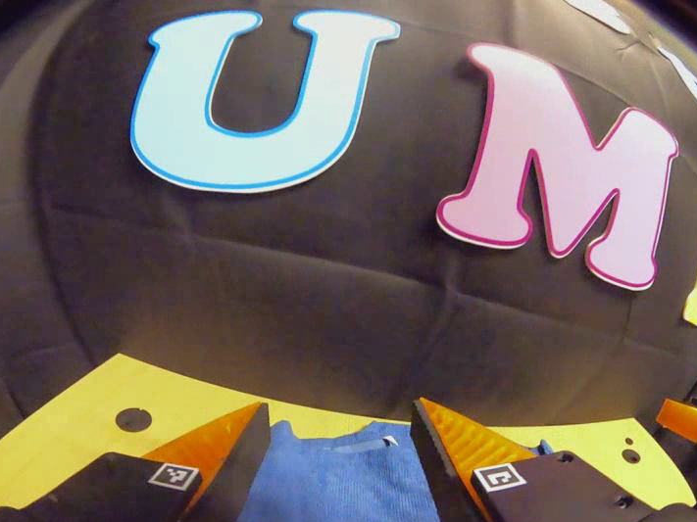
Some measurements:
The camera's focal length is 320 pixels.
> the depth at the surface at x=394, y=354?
14.8 in
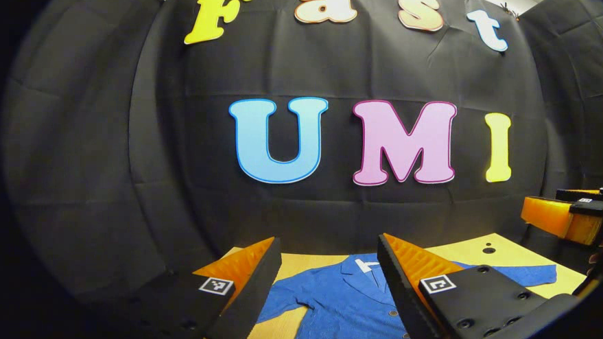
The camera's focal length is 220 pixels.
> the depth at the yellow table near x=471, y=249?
23.9 in
